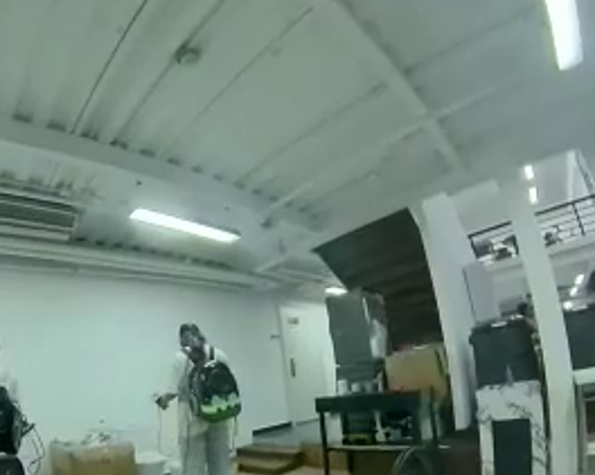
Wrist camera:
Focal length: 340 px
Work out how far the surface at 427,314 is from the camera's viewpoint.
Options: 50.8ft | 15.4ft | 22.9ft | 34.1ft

15.4ft

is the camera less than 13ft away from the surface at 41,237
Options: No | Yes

Yes

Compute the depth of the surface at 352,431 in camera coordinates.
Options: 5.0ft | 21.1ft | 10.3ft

10.3ft

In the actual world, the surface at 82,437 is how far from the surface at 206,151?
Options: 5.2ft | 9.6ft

9.6ft

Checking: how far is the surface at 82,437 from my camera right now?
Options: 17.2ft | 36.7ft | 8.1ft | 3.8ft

8.1ft

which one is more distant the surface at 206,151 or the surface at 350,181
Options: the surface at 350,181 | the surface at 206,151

the surface at 350,181

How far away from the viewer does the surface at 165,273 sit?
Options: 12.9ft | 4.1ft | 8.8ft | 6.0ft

12.9ft

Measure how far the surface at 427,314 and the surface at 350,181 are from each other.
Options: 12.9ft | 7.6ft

7.6ft

